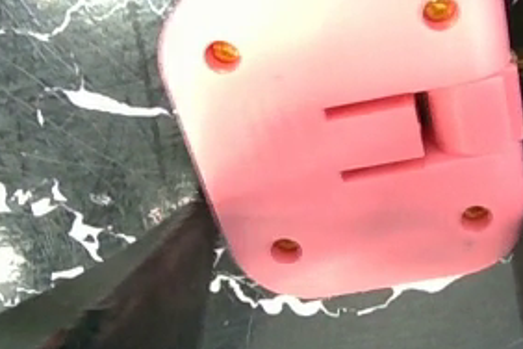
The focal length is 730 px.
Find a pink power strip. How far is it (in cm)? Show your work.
Position in the image: (338, 67)
Edges: (187, 146), (518, 80)
Size in pixels = √((518 − 187)² + (146 − 80)²) = 338 px
Physical size ≈ 5.7 cm
Depth = focal length × physical size / size in pixels = 730 × 5.7 / 338 = 12.3 cm
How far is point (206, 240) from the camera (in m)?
0.143
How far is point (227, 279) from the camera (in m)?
0.160
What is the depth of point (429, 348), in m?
0.168
